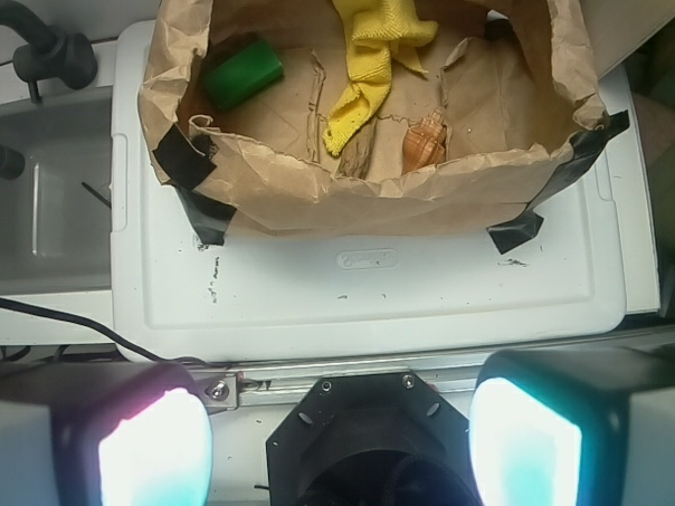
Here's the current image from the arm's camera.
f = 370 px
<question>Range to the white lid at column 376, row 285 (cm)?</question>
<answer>Approximately 28.9 cm.</answer>
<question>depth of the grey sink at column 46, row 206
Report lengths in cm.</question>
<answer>Roughly 34.4 cm from the viewpoint.</answer>
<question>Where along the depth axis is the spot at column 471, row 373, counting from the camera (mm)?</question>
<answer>283 mm.</answer>
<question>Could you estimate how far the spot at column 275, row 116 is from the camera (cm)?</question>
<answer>The camera is 30.1 cm from the spot at column 275, row 116.</answer>
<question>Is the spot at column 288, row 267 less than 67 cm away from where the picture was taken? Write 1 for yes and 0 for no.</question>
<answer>1</answer>
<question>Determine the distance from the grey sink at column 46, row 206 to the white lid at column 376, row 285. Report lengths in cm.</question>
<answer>roughly 33.5 cm</answer>
